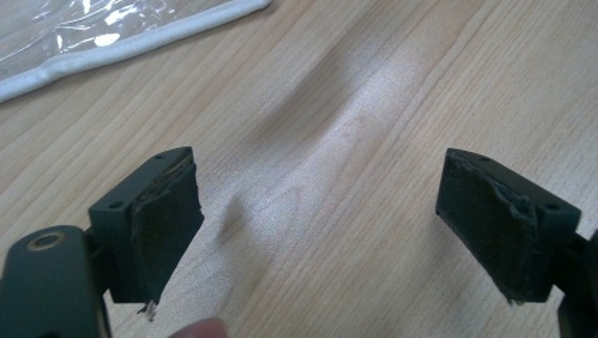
distance between pixel (255, 235) and pixel (453, 34) (meters) = 0.12
pixel (356, 317) / pixel (71, 119) distance (meters) = 0.15
pixel (71, 119) or pixel (356, 317) in front = pixel (356, 317)
closer to camera (pixel (206, 76) vs pixel (255, 235)) = pixel (255, 235)
pixel (192, 57) depth (meters) = 0.14
camera depth of pixel (576, 41) (meters) = 0.13
pixel (453, 34) distance from lens (meters) = 0.14
